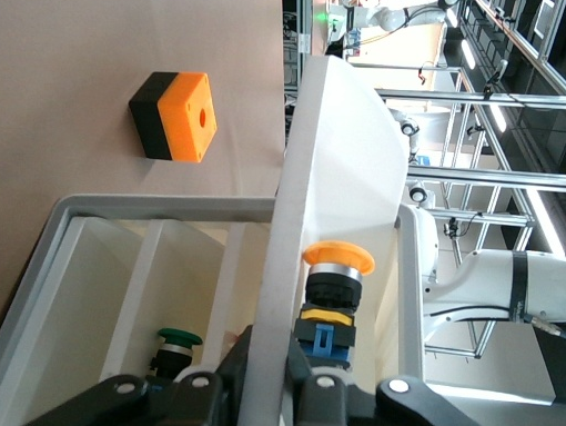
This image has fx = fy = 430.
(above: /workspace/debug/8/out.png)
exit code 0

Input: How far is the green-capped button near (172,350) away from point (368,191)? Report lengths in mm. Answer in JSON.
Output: {"estimate_mm": 206}
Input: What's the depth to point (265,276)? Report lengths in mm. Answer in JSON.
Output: {"estimate_mm": 156}
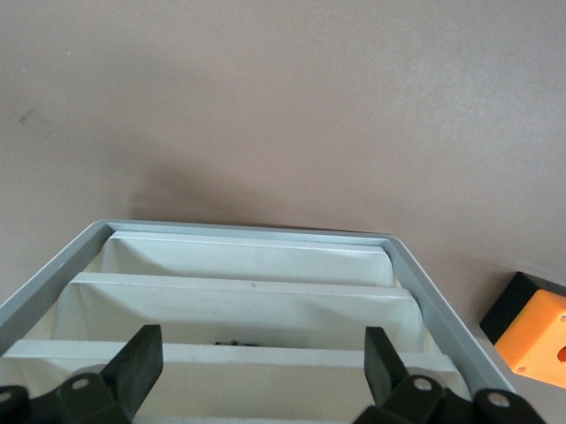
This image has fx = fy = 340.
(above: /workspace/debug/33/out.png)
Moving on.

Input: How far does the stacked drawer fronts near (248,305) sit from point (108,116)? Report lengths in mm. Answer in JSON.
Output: {"estimate_mm": 200}
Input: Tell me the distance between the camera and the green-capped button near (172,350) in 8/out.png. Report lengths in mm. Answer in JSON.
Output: {"estimate_mm": 358}
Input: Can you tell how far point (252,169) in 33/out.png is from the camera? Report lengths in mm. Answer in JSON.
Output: {"estimate_mm": 311}
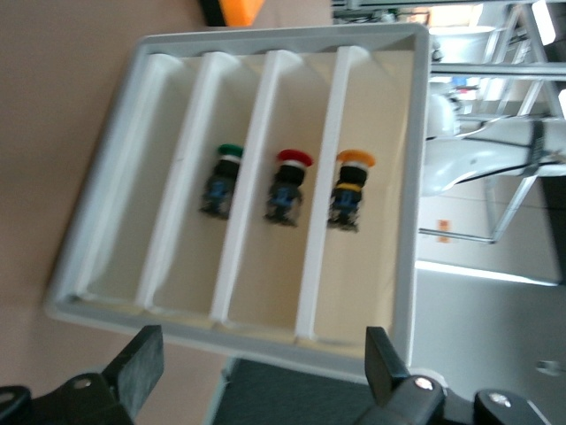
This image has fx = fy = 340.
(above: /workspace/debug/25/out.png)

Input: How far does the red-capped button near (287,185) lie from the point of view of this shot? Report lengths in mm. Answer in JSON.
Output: {"estimate_mm": 355}
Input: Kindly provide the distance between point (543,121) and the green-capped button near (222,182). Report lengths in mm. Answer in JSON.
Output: {"estimate_mm": 586}
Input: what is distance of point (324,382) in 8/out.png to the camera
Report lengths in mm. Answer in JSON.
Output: {"estimate_mm": 120}
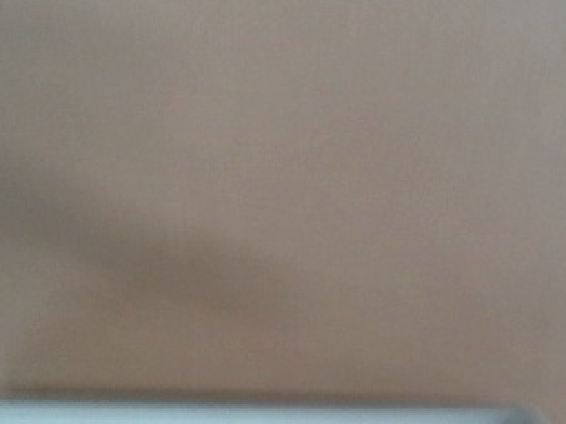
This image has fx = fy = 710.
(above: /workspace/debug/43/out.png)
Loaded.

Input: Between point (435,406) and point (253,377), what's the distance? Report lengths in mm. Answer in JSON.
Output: {"estimate_mm": 93}
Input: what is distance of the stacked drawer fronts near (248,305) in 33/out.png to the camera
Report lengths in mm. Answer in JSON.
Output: {"estimate_mm": 259}
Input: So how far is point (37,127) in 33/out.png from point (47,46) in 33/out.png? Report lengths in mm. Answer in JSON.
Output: {"estimate_mm": 69}
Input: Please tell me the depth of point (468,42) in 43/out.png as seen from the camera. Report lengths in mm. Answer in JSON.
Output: {"estimate_mm": 300}
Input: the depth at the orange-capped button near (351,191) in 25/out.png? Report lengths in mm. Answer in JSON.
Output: {"estimate_mm": 331}
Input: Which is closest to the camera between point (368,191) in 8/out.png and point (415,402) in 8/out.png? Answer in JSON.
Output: {"estimate": "point (415,402) in 8/out.png"}
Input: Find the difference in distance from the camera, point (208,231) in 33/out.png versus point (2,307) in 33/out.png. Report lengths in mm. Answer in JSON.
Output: {"estimate_mm": 116}
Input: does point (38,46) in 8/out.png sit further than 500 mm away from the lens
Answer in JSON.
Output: {"estimate": false}
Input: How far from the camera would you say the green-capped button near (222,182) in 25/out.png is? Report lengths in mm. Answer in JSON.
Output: {"estimate_mm": 359}
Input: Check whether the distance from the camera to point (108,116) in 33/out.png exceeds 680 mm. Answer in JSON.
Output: {"estimate": false}
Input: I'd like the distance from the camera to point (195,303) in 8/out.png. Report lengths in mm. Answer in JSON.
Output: {"estimate_mm": 410}
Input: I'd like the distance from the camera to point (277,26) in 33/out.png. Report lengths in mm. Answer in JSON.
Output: {"estimate_mm": 265}
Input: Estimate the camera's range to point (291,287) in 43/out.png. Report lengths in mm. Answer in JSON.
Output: {"estimate_mm": 331}
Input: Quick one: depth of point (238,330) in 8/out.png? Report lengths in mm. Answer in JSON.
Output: {"estimate_mm": 341}
